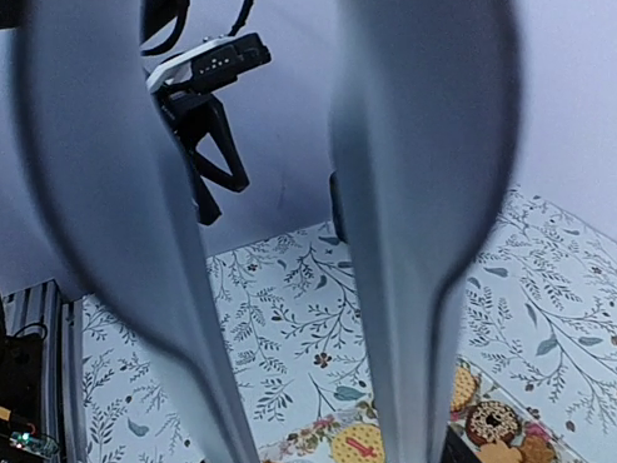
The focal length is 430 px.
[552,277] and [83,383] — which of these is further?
[552,277]

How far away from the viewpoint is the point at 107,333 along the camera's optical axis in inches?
18.02

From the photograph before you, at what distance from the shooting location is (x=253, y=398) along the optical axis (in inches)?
14.76

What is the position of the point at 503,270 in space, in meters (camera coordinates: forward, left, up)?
(0.492, -0.243, -0.050)

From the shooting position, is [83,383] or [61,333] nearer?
[83,383]

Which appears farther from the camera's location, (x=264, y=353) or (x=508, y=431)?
(x=264, y=353)

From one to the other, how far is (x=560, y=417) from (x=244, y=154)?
51.1cm

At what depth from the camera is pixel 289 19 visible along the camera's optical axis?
527 millimetres

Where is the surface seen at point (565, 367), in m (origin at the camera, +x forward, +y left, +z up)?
(0.356, -0.253, -0.136)

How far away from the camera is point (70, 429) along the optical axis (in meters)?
0.345

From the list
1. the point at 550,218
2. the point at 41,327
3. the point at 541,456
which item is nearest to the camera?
the point at 541,456

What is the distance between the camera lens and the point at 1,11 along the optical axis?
0.222 metres

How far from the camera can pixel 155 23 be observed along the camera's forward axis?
313 millimetres

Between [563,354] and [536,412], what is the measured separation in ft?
0.272

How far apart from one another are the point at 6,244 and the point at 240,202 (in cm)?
35.7

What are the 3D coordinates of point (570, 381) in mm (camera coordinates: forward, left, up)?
(341, -251, -146)

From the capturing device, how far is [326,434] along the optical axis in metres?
0.333

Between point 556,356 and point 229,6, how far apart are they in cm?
55.6

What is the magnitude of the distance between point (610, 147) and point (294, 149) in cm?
46.5

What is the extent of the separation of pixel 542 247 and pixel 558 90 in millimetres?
239

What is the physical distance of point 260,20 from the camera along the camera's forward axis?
51.2 centimetres

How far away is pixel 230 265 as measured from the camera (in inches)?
21.78

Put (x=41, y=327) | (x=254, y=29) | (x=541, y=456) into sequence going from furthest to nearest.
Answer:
(x=254, y=29), (x=41, y=327), (x=541, y=456)
